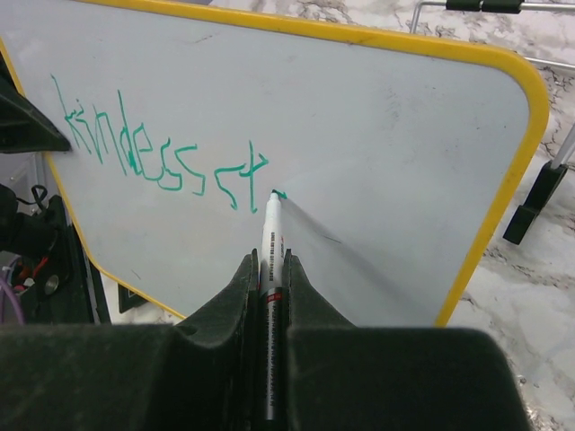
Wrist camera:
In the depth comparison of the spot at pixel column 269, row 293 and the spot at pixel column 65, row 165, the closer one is the spot at pixel column 269, row 293.
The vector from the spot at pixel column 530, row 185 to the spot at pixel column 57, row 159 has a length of 0.42 m.
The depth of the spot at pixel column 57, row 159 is 0.31 m.
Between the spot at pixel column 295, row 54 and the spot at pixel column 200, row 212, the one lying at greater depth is the spot at pixel column 200, row 212.
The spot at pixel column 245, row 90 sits 0.18 m from the camera.
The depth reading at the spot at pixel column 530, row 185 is 0.30 m.
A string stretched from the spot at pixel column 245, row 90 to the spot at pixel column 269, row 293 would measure 0.11 m.
